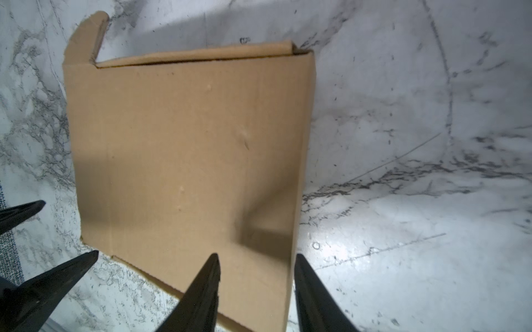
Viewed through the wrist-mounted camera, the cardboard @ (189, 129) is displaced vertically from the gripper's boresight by 5.4 cm up.
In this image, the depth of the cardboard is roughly 11.1 cm.
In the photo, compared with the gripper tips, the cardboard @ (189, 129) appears higher.
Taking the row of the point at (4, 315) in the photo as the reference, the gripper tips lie above it.
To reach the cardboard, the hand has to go left.
